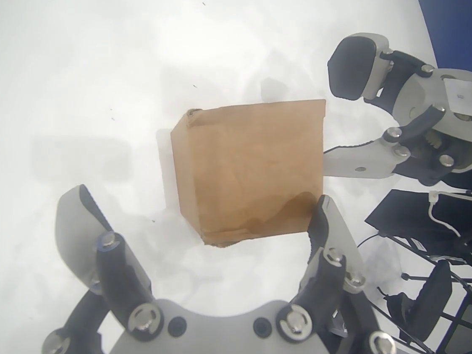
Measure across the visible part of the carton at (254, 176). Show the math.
Physical size ~ 7.6 cm
Edges: (246, 105), (262, 237)
Apparent size = sqrt((262 - 246)**2 + (237 - 105)**2) = 133 px
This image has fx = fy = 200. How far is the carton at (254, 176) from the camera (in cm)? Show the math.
Depth = focal length * physical size / apparent size = 200 * 7.6 / 133 = 11.4 cm
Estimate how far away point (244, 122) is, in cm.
11.0
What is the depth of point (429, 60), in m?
0.329
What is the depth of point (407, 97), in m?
0.146
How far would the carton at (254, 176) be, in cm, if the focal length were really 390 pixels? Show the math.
Depth = focal length * physical size / apparent size = 390 * 7.6 / 133 = 22.3 cm
